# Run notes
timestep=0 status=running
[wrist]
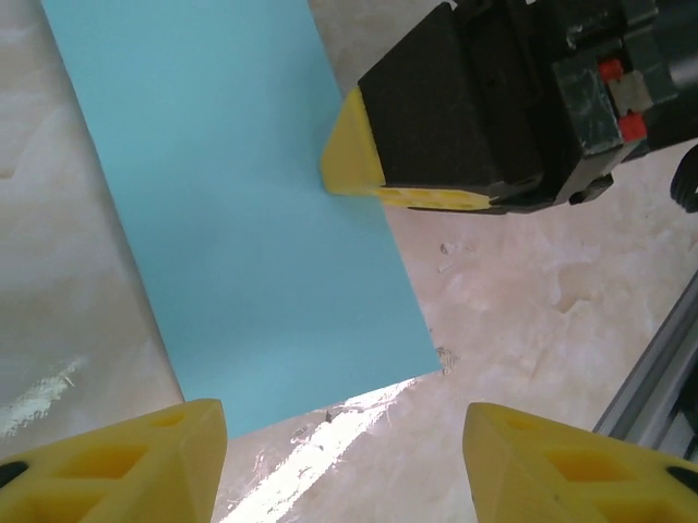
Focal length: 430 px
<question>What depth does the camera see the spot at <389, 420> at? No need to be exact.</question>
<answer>20 cm</answer>
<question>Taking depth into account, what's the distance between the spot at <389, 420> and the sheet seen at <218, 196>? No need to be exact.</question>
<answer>12 cm</answer>
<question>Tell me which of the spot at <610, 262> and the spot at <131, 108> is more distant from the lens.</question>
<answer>The spot at <610, 262></answer>
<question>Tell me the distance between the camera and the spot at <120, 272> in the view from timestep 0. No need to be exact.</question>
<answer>16 cm</answer>
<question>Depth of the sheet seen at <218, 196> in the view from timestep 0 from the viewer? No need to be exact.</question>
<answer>18 cm</answer>
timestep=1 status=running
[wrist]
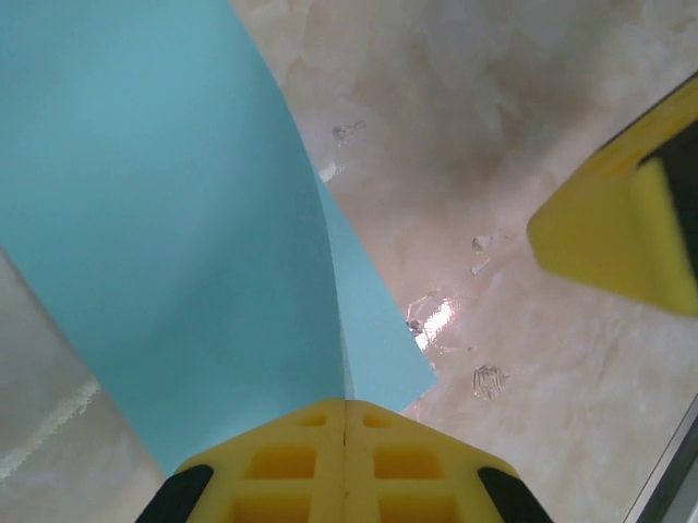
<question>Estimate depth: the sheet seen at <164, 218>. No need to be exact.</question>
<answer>14 cm</answer>
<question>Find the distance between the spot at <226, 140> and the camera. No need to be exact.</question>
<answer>15 cm</answer>
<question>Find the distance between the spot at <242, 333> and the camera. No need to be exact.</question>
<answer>14 cm</answer>
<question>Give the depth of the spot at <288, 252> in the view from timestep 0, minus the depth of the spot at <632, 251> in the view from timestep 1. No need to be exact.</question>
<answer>10 cm</answer>
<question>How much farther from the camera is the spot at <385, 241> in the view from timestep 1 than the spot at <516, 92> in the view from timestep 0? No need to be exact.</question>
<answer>5 cm</answer>
